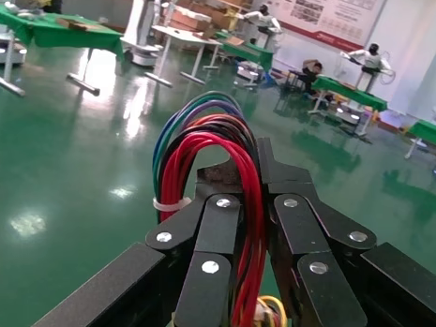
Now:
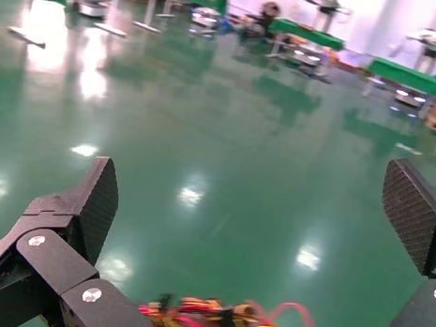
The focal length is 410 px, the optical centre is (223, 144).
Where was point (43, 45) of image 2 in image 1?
[97, 91]
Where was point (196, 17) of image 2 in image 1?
[240, 70]
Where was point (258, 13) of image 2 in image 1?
[301, 70]
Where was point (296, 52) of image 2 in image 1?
[338, 110]
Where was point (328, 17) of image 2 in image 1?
[371, 77]
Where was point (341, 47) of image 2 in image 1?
[384, 107]
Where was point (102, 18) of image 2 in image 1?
[152, 67]
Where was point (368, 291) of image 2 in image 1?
out of view
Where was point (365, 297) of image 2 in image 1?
out of view
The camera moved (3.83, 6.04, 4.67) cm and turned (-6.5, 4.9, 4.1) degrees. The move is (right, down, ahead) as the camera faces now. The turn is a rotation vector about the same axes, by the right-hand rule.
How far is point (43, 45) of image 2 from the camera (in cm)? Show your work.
In image 1: (97, 91)
Lens distortion: small
With the camera's turn undone = (97, 91) rotated by (6.5, -4.9, -4.1) degrees = (49, 51)
Shift in x = 49 - 43 = 6 px, too small to triangulate
Depth by eye ≈ 426.0 cm
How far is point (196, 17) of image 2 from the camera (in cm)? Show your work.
In image 1: (240, 70)
Lens distortion: small
With the camera's turn undone = (240, 70) rotated by (6.5, -4.9, -4.1) degrees = (198, 21)
Shift in y = 21 - 17 = 4 px, too small to triangulate
Depth by eye ≈ 788.6 cm
